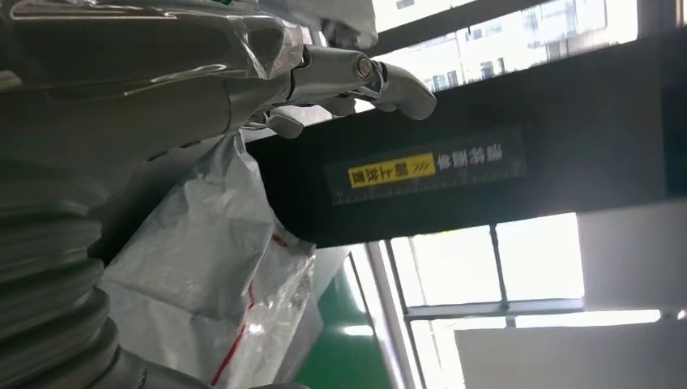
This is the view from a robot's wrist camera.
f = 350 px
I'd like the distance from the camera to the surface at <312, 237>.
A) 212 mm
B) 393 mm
B

